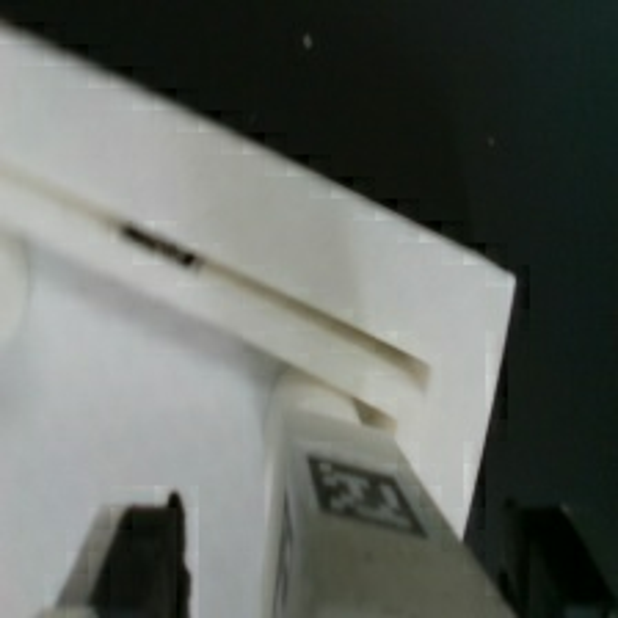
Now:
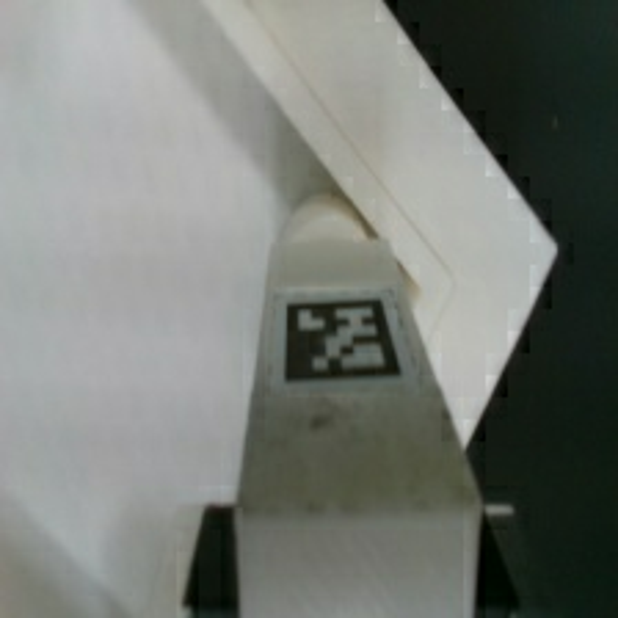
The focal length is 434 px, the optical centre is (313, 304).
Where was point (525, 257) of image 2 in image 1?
[487, 311]
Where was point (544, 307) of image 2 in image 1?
[522, 313]
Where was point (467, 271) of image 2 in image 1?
[436, 359]
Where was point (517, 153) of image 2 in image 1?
[462, 196]
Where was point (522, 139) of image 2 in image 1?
[465, 180]
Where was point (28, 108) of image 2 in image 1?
[15, 459]
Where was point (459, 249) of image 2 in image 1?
[424, 345]
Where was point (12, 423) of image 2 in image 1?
out of view
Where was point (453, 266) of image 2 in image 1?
[422, 362]
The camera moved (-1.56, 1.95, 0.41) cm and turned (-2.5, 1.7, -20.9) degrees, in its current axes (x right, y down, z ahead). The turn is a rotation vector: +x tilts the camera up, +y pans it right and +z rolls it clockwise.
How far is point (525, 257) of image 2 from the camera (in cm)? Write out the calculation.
Match in image 1: (487, 311)
Lens distortion: small, but non-square pixels can throw off triangulation
Depth ≈ 12.0 cm
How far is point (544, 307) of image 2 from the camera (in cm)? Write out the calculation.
Match in image 1: (522, 313)
Lens distortion: small
With the camera's turn undone = (522, 313) rotated by (2.5, -1.7, 20.9) degrees = (493, 365)
Disparity in y = 365 - 307 = 58 px
Pixels from centre = 365 - 304 = 61 px
Depth = (focal length × move down - pixels from centre × move ahead) / disparity = (434 × 1.95 - 61 × 0.41) / 58 = (846.3 - 25.01) / 58 = 821.29 / 58 = 14.2 cm
